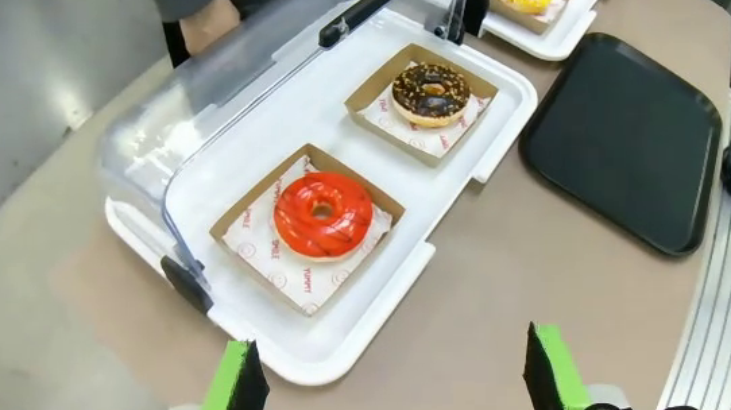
To grasp the red donut at <323, 213>, what opening width is needed (inches)? 3.7 inches.
check: width of the chocolate donut at <430, 95> < 8.4 inches? Yes or no? Yes.
Could you estimate how far the red donut at <323, 213> is from the camera (inches)? 18.6 inches.
which one closer to camera, the chocolate donut at <430, 95> or the white tray at <314, 351>? The white tray.
